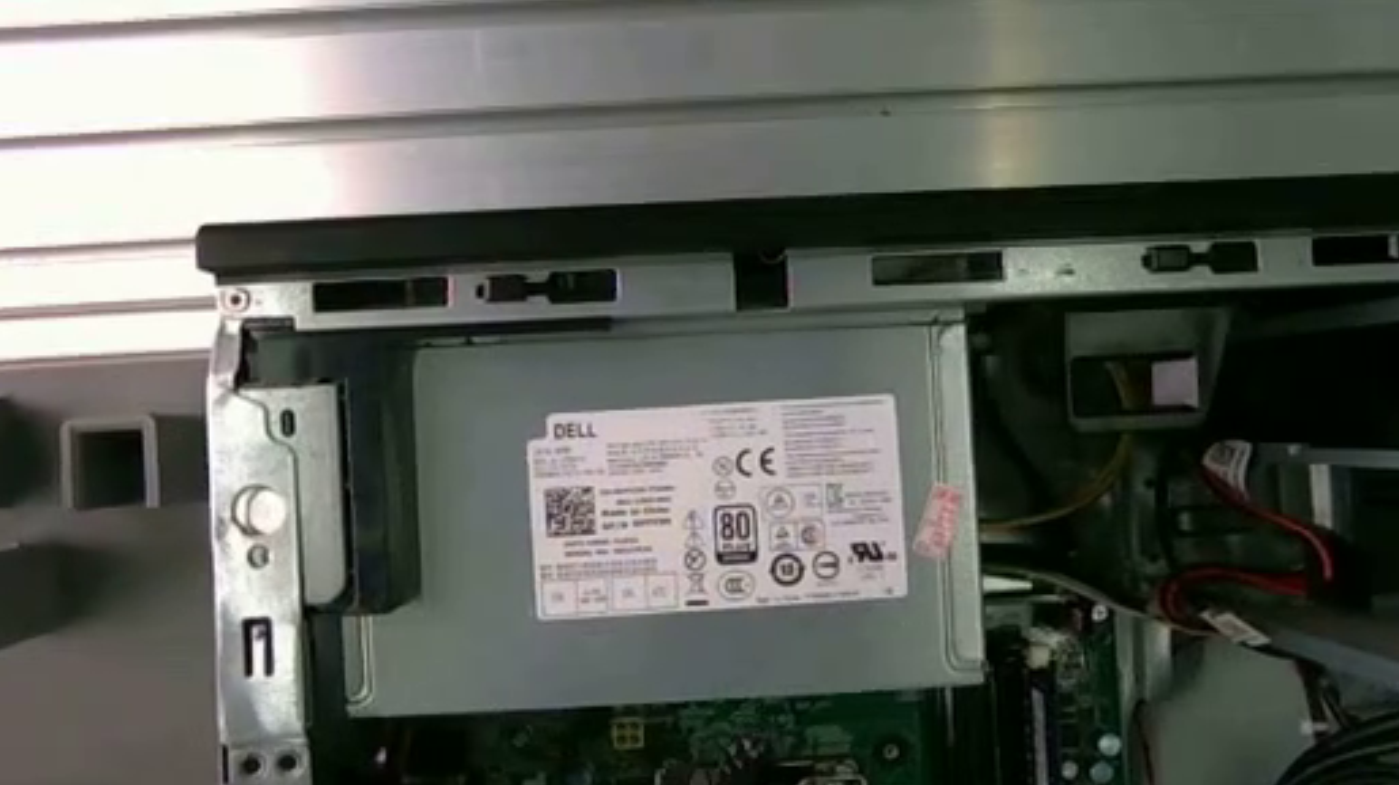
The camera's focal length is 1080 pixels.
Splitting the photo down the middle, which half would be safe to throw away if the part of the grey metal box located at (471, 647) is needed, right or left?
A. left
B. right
B.
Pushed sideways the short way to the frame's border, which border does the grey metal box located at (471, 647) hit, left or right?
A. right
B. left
B.
